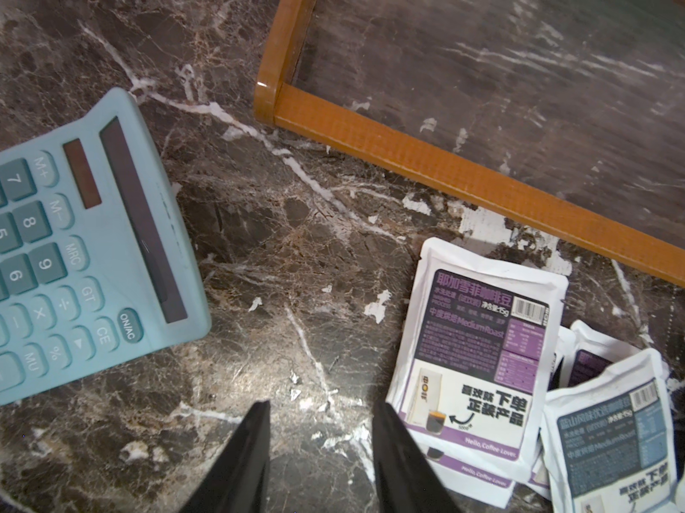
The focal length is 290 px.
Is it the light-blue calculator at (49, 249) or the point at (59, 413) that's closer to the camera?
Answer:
The light-blue calculator at (49, 249) is closest.
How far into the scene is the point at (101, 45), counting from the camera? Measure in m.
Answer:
It's 0.159 m away.
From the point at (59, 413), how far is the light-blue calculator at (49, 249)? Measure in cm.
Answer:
Best guess: 9.8 cm.
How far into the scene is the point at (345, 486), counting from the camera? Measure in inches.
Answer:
Around 7.7 in.
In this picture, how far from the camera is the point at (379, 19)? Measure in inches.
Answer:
Somewhere near 7.3 in.
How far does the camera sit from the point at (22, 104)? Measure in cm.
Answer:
It's about 15.2 cm away.
